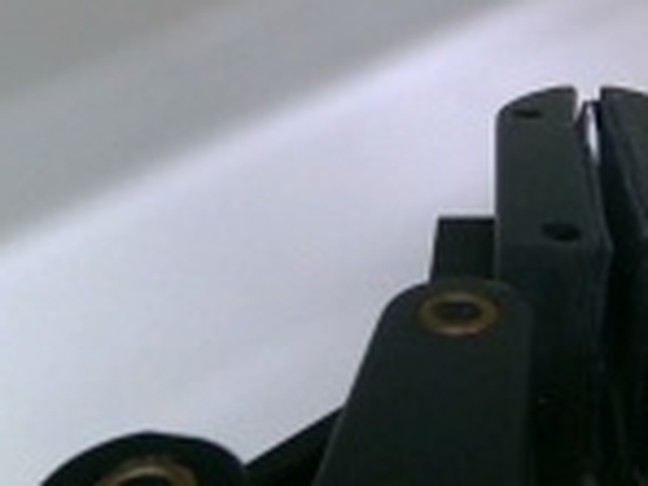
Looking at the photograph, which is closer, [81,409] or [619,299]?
[619,299]

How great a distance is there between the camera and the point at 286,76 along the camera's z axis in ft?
0.551

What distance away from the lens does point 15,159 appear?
17.1cm

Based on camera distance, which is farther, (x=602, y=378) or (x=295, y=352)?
(x=295, y=352)

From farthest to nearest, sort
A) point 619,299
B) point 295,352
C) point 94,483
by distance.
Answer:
point 295,352 → point 619,299 → point 94,483

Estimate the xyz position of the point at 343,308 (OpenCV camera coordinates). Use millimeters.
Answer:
(4, 11, 161)

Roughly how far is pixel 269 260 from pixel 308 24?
42 millimetres

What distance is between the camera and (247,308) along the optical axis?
0.163 m

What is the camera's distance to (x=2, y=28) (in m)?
0.151

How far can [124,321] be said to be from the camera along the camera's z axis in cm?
16.5

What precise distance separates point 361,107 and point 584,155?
0.245 feet

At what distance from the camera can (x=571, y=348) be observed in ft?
0.276

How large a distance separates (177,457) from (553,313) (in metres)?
0.035

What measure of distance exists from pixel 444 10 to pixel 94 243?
0.071m

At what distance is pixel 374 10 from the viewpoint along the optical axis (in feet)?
0.550

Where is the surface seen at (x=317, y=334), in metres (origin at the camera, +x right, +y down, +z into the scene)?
(0.000, 0.015, 0.160)

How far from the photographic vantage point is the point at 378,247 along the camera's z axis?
0.530 ft

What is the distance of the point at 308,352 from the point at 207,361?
1.6cm

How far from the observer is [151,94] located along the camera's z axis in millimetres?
170

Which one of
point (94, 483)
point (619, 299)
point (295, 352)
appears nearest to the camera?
point (94, 483)

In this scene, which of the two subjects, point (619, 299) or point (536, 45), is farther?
point (536, 45)

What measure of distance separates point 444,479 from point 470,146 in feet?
0.358

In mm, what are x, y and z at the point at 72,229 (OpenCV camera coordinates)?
(-40, -3, 169)
